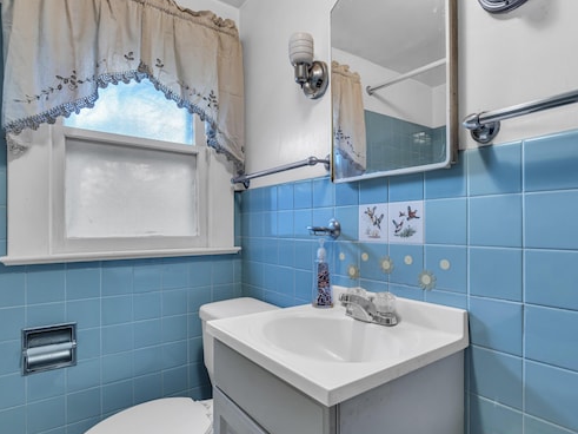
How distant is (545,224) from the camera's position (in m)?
0.65

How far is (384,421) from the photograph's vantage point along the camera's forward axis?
59 centimetres

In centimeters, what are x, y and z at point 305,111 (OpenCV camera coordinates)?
(7, -42, 131)

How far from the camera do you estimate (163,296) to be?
58.8 inches

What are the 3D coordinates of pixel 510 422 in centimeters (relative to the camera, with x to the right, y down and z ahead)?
(48, 45, 69)

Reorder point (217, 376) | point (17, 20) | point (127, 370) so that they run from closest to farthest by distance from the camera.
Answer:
1. point (217, 376)
2. point (17, 20)
3. point (127, 370)

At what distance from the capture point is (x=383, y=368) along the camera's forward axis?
1.91 ft

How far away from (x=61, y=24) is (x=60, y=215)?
0.72 m

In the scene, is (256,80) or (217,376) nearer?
(217,376)

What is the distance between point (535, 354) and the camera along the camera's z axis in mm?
655

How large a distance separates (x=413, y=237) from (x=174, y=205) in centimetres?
114

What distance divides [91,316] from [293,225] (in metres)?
0.91

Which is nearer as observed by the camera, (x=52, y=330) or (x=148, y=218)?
(x=52, y=330)

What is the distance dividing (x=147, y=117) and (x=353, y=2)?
996 mm

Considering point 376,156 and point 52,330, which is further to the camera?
point 52,330

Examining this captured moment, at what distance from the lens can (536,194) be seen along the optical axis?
0.66m

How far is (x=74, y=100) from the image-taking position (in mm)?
1260

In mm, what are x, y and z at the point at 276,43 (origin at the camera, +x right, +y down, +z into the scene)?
(-56, -785, 1492)

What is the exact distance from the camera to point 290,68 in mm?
1411

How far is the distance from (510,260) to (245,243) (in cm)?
122

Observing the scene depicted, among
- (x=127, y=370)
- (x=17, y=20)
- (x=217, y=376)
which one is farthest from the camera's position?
(x=127, y=370)

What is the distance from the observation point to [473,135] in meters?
0.76

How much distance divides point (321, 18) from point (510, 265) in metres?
1.08
